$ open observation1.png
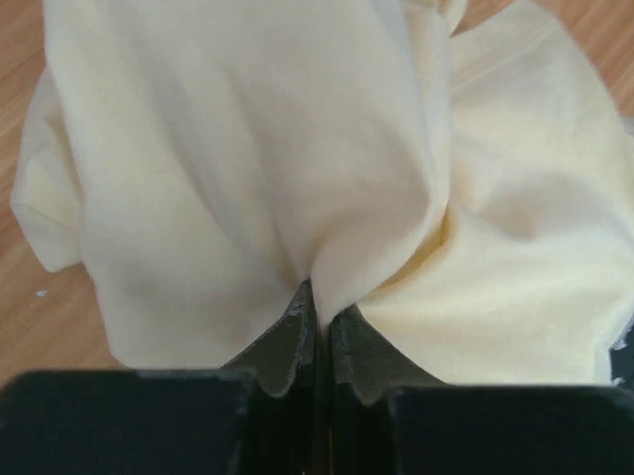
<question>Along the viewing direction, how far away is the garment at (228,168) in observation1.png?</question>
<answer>139mm</answer>
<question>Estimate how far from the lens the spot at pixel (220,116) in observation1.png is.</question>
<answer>135mm</answer>
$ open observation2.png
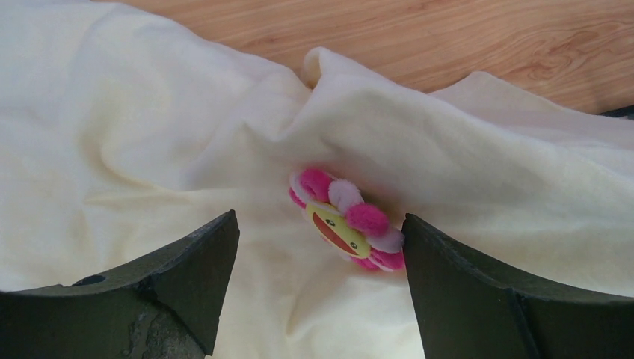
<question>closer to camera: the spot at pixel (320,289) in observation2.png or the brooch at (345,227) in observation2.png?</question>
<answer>the brooch at (345,227) in observation2.png</answer>
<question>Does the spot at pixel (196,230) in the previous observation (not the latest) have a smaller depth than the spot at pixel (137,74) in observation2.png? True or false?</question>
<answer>true</answer>
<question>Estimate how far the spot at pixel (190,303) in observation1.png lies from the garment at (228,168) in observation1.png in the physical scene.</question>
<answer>50mm</answer>
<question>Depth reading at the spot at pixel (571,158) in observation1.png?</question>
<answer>171mm</answer>
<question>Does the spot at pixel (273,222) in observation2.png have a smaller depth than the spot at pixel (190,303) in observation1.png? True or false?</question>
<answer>false</answer>
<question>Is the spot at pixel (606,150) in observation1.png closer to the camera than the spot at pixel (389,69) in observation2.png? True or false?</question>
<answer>true</answer>
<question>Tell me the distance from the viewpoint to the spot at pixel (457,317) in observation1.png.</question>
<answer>158mm</answer>
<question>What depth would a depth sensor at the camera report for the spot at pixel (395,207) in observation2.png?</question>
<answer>158mm</answer>
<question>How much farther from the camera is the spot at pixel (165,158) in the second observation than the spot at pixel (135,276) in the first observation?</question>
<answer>59mm</answer>
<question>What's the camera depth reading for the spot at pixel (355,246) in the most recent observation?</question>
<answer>153mm</answer>
